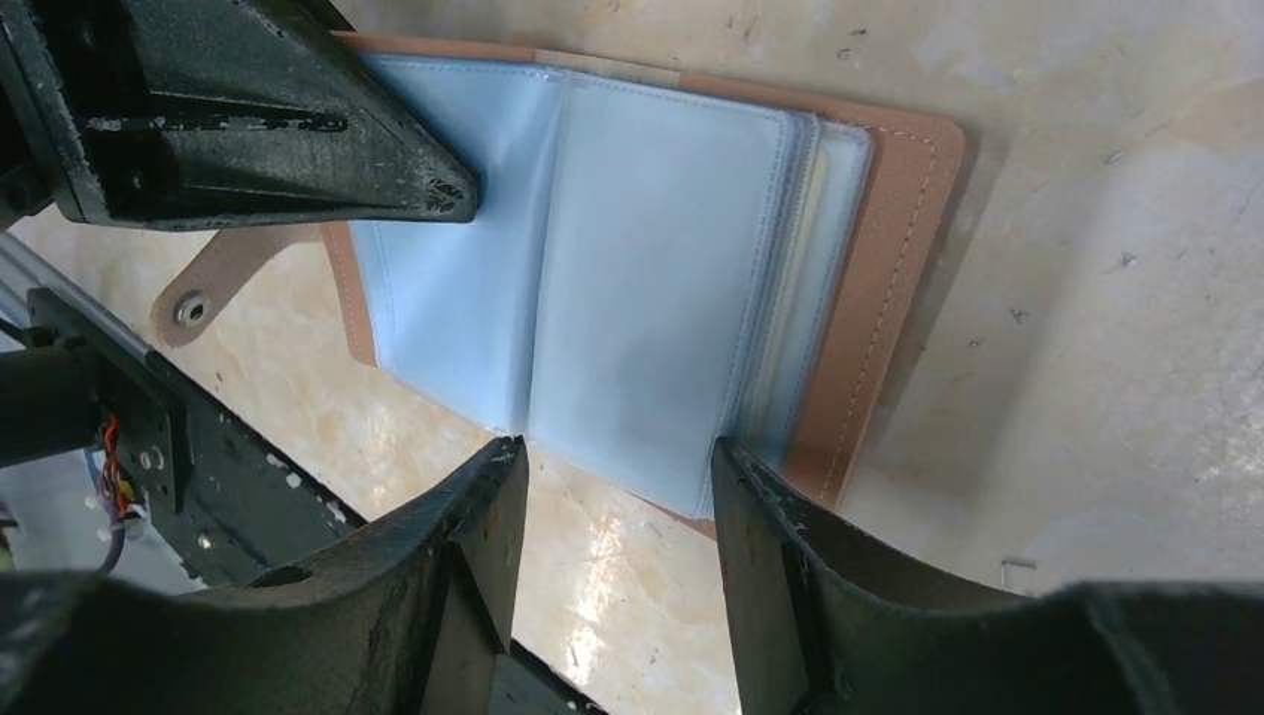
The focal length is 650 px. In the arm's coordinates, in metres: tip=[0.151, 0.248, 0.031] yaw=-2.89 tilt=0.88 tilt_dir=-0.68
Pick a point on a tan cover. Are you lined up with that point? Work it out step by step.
Tan cover: pixel (918, 145)
Where the gripper would land if lowered vertically: (646, 436)
Offset right in the image ≈ 0.056 m
Offset up in the image ≈ 0.066 m
Image right, in the arm's axes = (cos(yaw), sin(yaw)) = (cos(-2.89), sin(-2.89)) = (-0.969, -0.249)
Image up, in the arm's axes = (-sin(yaw), cos(yaw)) = (0.249, -0.969)
Move = offset right * image right + offset up * image up = 0.056 * (-0.969, -0.249) + 0.066 * (0.249, -0.969) = (-0.038, -0.078) m
New position = tip + move = (0.151, 0.248) + (-0.038, -0.078) = (0.113, 0.170) m
Length of the move = sqrt((-0.038)^2 + (-0.078)^2) = 0.087 m
Lined up (within 0.02 m)? 0.087 >= 0.02, so no
